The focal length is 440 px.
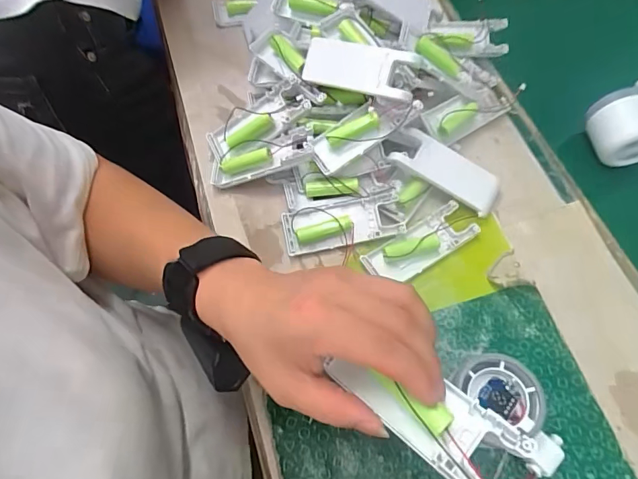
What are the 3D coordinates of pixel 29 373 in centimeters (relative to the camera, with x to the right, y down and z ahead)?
(-12.7, 5.9, 19.2)

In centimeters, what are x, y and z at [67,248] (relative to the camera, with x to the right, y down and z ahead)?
(-16.8, 0.6, 29.2)

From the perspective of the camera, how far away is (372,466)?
31.9cm

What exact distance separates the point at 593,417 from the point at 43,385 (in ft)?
1.182

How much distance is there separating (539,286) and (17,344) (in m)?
0.371

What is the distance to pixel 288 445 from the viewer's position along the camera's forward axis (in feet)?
1.055

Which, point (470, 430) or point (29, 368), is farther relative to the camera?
point (470, 430)

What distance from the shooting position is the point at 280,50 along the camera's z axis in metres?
0.422

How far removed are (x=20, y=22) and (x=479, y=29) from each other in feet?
1.523

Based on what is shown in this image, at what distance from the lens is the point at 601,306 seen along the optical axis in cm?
36.4

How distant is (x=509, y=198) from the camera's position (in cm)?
41.2

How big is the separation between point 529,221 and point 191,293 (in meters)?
0.305

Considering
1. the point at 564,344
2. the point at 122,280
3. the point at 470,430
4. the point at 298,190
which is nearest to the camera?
the point at 470,430

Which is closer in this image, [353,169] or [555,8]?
[353,169]

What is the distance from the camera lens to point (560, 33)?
0.653 meters

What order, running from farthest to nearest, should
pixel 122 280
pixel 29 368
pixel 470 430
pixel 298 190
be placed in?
1. pixel 298 190
2. pixel 122 280
3. pixel 470 430
4. pixel 29 368

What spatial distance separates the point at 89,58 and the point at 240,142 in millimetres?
182

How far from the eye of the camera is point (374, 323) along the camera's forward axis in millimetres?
208

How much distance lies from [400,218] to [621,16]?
0.512 meters

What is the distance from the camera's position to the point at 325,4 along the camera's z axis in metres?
0.419

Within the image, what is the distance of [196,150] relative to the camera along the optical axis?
0.447 meters

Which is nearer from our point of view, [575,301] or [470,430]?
[470,430]

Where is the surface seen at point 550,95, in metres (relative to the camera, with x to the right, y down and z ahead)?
(0.400, -0.248, 0.751)
